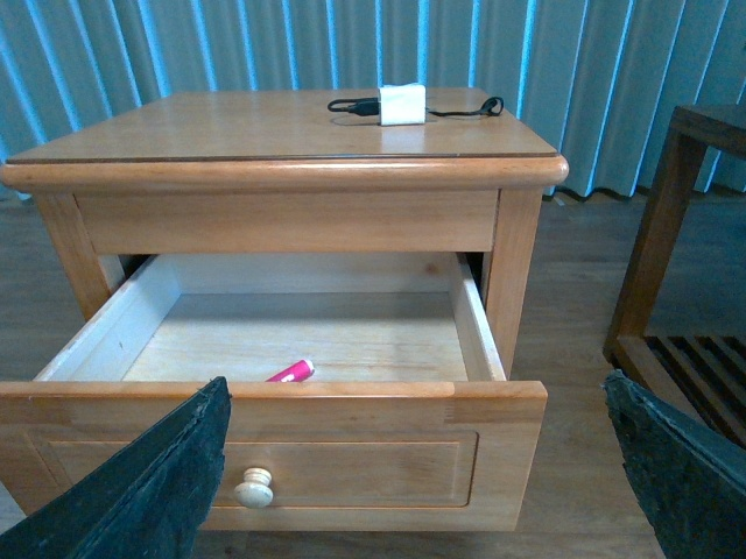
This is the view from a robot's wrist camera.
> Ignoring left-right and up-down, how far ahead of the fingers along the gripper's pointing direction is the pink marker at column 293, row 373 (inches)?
9.7
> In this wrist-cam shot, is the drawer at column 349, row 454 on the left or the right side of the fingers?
left
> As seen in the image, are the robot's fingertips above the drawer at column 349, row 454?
yes
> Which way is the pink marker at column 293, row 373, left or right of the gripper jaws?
left
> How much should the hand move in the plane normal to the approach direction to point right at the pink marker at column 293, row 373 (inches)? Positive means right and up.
(-3.2, -8.3)
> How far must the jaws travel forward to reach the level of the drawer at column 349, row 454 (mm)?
128
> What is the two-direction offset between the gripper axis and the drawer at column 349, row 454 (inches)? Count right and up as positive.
(-1.0, -6.9)
